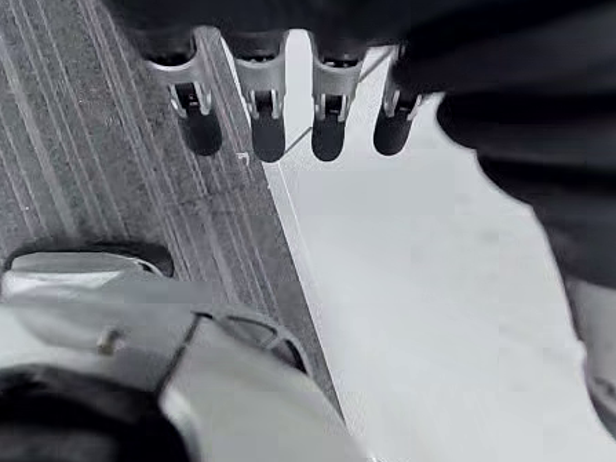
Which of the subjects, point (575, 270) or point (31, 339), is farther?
point (31, 339)

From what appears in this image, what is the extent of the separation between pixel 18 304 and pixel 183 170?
41.5cm

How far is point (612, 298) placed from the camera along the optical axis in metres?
0.077

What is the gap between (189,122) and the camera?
15.2cm

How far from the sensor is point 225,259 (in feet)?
1.971

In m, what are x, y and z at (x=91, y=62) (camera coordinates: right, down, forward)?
(-0.278, -0.217, 0.541)

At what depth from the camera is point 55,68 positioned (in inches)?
20.96

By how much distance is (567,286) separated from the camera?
3.47 inches

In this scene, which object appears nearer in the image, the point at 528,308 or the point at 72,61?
the point at 528,308

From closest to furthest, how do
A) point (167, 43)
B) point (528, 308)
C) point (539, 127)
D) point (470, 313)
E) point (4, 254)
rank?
point (539, 127) < point (167, 43) < point (528, 308) < point (470, 313) < point (4, 254)

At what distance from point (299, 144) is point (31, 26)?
1.253ft

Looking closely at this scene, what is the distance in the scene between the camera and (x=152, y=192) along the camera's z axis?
0.566m

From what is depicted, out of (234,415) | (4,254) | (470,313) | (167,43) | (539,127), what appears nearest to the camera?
(539,127)

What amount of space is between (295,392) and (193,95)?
0.112 m

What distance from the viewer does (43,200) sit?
21.09 inches

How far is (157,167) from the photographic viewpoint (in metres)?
0.567

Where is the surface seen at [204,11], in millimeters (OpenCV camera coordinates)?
(-20, -42, 78)

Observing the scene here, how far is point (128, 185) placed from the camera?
0.558 metres

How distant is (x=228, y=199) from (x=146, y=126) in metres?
0.143

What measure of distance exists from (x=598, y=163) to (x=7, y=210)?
2.039 feet

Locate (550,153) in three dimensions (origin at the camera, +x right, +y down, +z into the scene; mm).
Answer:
(37, -12, 61)

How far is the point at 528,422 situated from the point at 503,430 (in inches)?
1.20

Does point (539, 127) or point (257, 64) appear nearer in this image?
point (539, 127)
